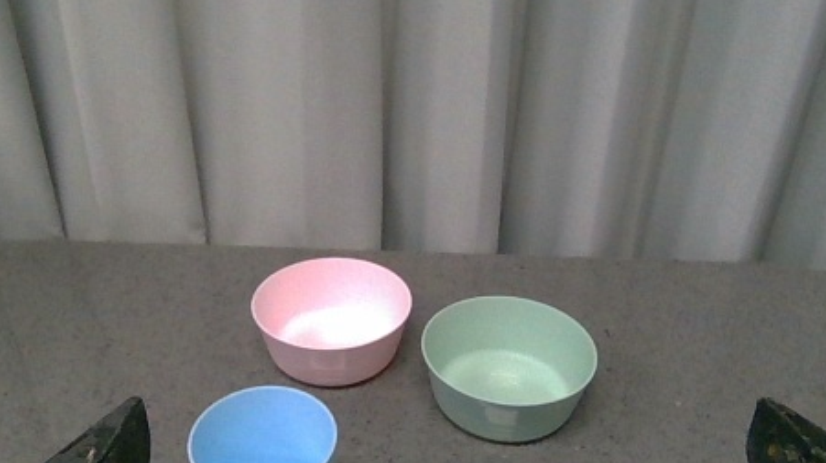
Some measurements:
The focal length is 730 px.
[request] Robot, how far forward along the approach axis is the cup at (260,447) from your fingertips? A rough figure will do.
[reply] About 23 cm along the axis.
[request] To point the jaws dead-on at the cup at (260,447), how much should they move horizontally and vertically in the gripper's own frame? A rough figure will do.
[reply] It's 7 cm to the left and 23 cm down.
